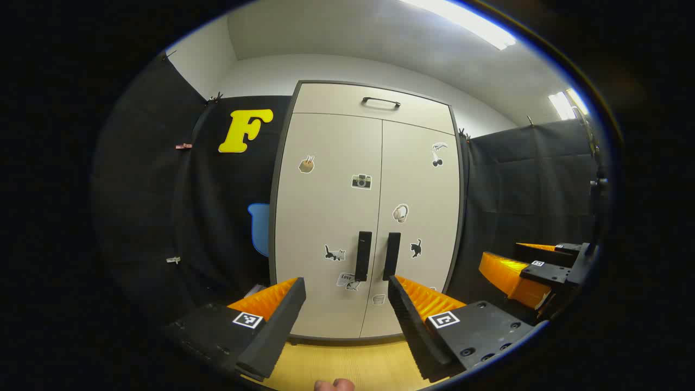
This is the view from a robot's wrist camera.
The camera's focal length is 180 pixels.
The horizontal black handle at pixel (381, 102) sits 47.0 centimetres from the camera.
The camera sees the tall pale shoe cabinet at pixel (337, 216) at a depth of 42.1 centimetres.
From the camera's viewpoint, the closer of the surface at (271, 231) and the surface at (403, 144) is the surface at (271, 231).
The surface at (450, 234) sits 46.7 centimetres from the camera.
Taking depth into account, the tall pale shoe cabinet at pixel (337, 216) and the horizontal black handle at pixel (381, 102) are 41.4 centimetres apart.
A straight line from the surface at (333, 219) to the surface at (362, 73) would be 141.7 centimetres long.
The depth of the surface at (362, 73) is 110.0 centimetres.
